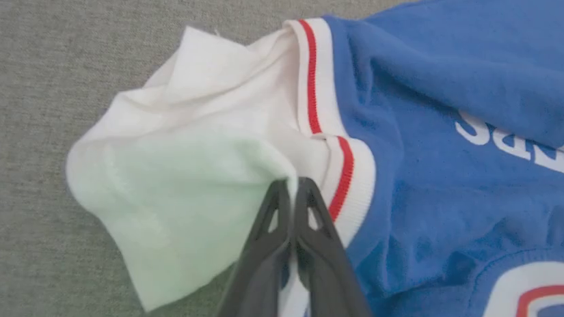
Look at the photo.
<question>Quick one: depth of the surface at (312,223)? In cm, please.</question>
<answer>8.8 cm</answer>
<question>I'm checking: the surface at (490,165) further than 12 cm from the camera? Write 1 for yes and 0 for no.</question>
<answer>1</answer>
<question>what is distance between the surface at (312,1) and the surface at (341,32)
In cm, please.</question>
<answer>3.9 cm</answer>
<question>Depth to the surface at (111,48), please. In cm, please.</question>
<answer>14.0 cm</answer>
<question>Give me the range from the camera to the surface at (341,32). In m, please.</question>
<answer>0.149 m</answer>
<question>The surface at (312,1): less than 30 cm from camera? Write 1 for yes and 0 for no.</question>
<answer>1</answer>
